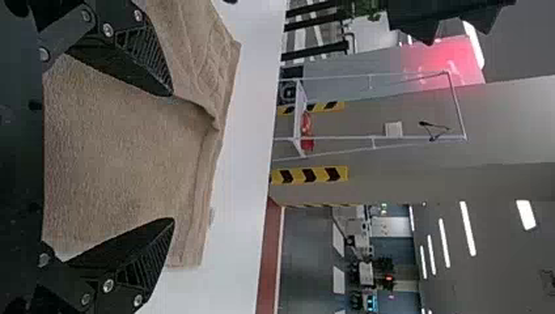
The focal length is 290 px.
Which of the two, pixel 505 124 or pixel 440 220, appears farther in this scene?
pixel 440 220

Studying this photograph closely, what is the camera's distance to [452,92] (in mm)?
2040

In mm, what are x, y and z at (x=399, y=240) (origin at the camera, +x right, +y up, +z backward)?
(5722, -4089, -13712)

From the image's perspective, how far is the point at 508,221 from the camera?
152.51 inches

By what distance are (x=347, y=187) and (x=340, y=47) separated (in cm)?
110.4

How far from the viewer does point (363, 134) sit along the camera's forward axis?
2.263m

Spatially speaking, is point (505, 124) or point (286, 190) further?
point (286, 190)

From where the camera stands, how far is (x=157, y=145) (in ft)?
0.877

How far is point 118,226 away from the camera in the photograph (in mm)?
218

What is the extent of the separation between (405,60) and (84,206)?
8.756 feet

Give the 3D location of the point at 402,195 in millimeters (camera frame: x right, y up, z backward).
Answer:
(1052, -347, -2471)

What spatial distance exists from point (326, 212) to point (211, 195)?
5769 millimetres

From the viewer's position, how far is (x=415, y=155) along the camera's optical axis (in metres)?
2.048

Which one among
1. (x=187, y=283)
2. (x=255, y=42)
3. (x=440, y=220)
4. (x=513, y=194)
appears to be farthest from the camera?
(x=440, y=220)

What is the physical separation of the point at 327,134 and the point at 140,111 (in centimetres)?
217.8

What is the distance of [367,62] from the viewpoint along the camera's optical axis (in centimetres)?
254.7

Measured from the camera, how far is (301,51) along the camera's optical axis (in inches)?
83.74

